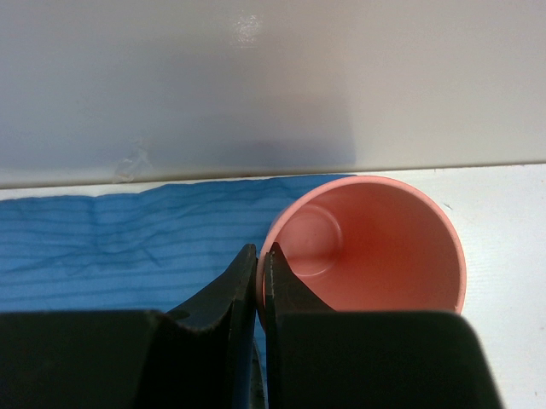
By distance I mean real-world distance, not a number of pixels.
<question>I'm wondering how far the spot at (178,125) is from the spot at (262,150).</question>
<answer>About 66 mm.</answer>
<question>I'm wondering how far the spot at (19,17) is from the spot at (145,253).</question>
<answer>About 161 mm.</answer>
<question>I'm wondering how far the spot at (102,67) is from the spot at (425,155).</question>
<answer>About 242 mm.</answer>
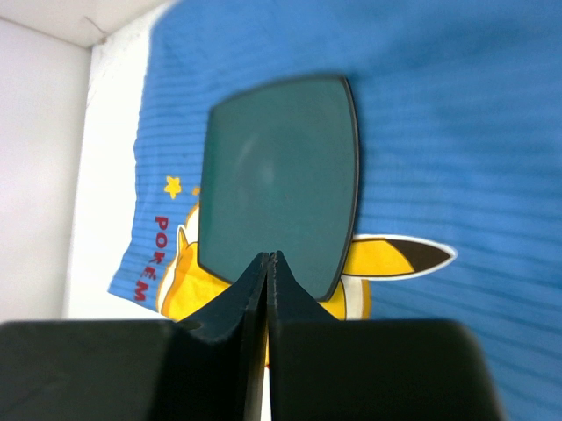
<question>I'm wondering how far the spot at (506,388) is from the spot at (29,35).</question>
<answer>About 815 mm.</answer>
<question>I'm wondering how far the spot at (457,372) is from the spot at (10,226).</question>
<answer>About 789 mm.</answer>
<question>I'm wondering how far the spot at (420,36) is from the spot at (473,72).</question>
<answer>About 41 mm.</answer>
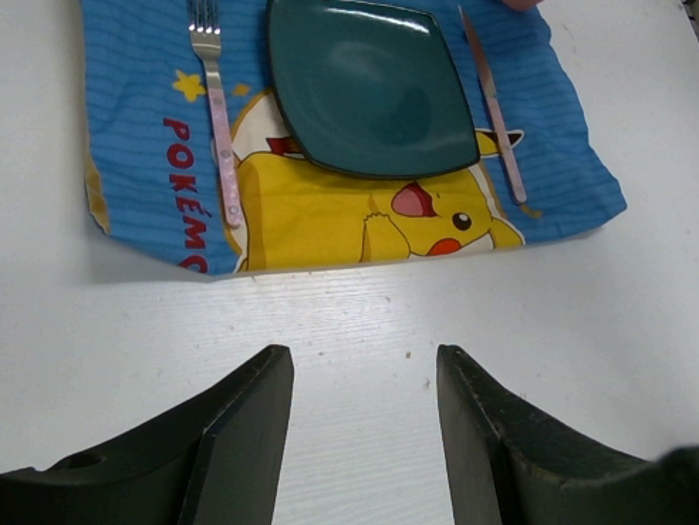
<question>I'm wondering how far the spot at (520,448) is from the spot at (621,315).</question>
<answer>About 511 mm.</answer>
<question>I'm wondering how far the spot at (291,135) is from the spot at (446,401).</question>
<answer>About 351 mm.</answer>
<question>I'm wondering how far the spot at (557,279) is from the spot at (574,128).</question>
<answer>About 168 mm.</answer>
